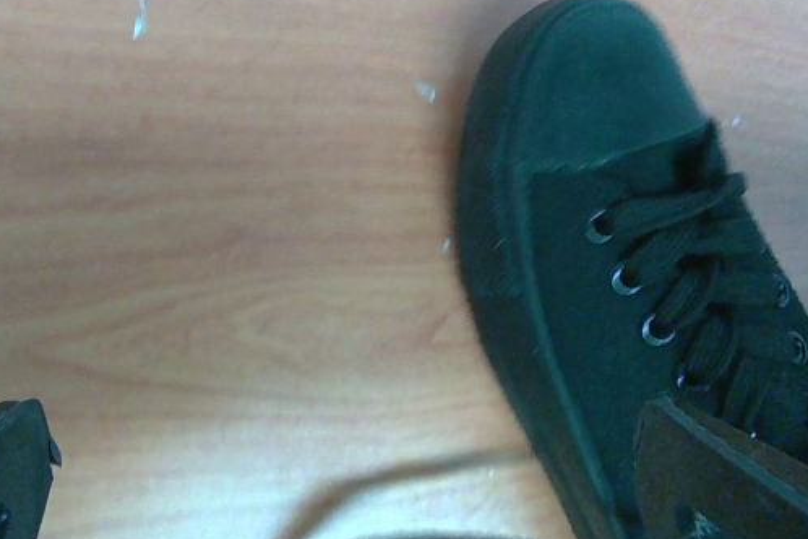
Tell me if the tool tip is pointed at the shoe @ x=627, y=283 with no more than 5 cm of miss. no
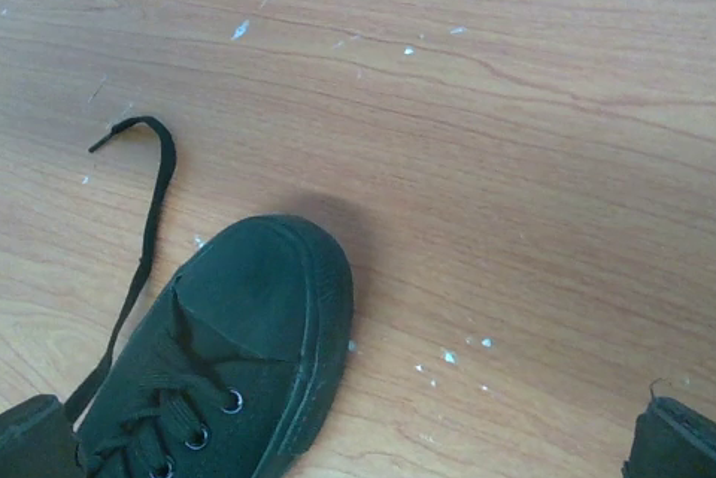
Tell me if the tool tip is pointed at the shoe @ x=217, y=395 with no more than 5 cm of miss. no
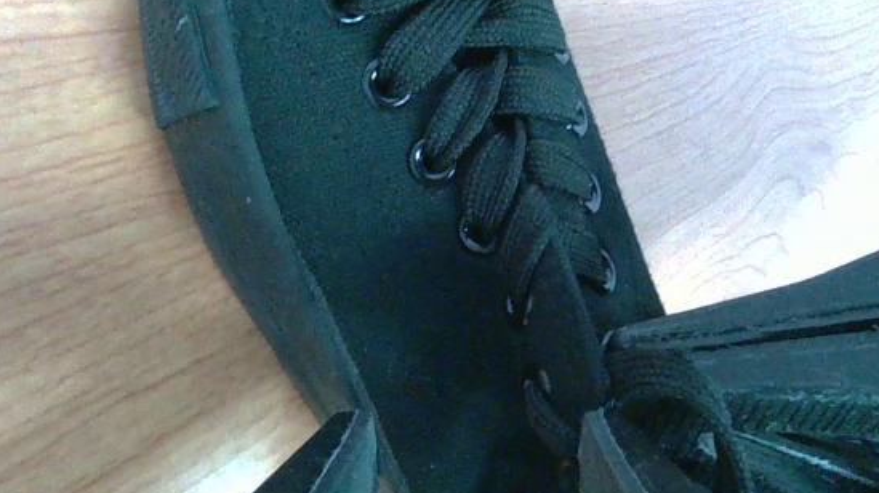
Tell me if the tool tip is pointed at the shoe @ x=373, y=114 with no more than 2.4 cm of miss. no
